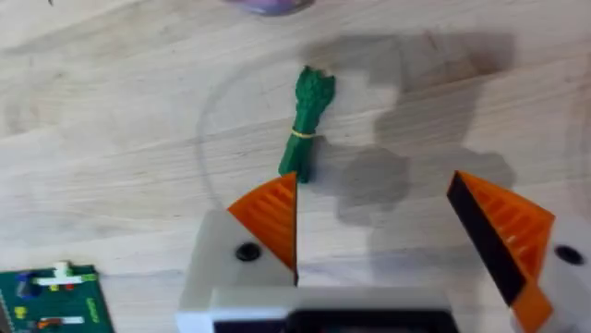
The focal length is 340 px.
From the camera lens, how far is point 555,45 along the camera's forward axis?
0.247 meters

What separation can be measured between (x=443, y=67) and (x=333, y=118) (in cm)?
9.6

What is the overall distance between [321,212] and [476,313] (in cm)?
16.5

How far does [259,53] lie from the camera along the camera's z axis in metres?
0.302

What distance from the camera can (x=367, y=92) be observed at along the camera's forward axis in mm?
286

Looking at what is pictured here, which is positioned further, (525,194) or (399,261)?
(399,261)

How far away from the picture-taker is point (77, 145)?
372 millimetres

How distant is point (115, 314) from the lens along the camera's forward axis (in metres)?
0.411

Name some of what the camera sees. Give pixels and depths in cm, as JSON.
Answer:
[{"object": "vegetable", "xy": [307, 122], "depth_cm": 28.0}]

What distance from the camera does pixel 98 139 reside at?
363mm

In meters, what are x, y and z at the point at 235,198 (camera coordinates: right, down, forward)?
(-0.057, 0.029, 0.338)

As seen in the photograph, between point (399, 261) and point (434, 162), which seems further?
point (399, 261)

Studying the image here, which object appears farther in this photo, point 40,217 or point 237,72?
point 40,217

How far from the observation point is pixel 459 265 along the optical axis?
0.297 meters

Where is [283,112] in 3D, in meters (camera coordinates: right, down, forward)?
(-0.008, -0.053, 0.307)

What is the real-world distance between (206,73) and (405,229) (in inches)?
9.22

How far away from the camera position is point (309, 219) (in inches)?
12.70

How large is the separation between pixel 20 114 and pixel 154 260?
0.741 ft
